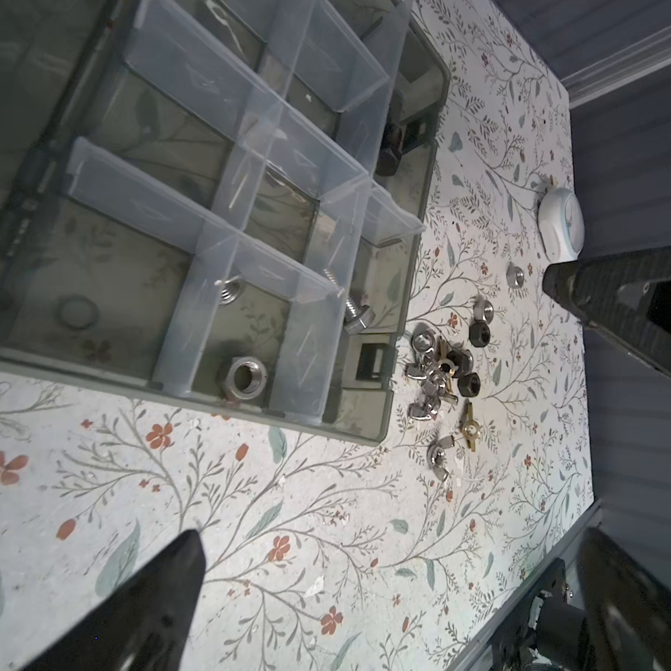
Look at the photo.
Prompt: Lateral shift needed to align the end effector with the black nut at pixel (480, 329)?
Response: Right 104mm

Prompt: How far does the black nut at pixel (480, 329) lie from the point of view of this shot?
Response: Around 412mm

